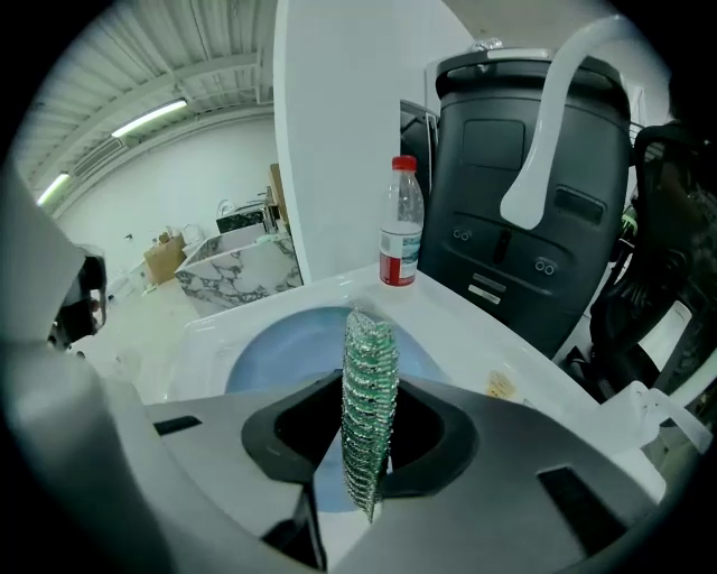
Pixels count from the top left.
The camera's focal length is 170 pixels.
depth of the spot at <438, 368>: 20 centimeters.
camera depth of the spot at <347, 260>: 40 centimeters.
the spot at <309, 271> camera range: 37 centimeters.
